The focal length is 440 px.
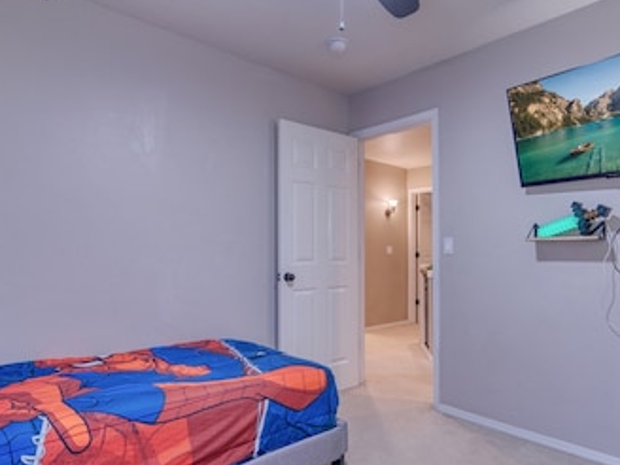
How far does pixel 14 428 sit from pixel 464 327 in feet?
8.58

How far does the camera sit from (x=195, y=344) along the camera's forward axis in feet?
9.56

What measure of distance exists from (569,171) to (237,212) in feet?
7.55

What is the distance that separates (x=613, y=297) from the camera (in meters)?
2.32

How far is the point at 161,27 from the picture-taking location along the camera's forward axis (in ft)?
10.1

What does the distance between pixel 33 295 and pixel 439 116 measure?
2.91 m

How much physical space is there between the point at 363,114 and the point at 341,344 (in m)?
2.08

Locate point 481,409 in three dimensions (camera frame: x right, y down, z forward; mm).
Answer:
(1227, 1251, 2970)

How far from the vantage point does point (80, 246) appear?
2.76 meters

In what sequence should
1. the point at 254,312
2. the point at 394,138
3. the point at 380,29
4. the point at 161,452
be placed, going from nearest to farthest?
the point at 161,452
the point at 380,29
the point at 254,312
the point at 394,138

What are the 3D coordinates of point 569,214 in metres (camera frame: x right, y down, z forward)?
(1.60, -0.11, 2.53)

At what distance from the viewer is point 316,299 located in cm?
365

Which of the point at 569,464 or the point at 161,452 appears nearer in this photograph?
the point at 161,452

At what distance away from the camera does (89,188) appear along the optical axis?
2803 millimetres

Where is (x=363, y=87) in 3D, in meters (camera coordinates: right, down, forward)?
(0.52, -1.30, 3.94)

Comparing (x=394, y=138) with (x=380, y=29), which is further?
(x=394, y=138)

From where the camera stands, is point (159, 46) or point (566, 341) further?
point (159, 46)

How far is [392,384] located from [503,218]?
74.4 inches

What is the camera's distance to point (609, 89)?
2272 mm

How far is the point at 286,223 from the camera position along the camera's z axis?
11.5ft

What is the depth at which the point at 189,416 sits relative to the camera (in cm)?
187

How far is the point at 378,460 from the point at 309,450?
20.9 inches

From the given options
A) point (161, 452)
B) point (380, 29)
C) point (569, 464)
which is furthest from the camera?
point (380, 29)
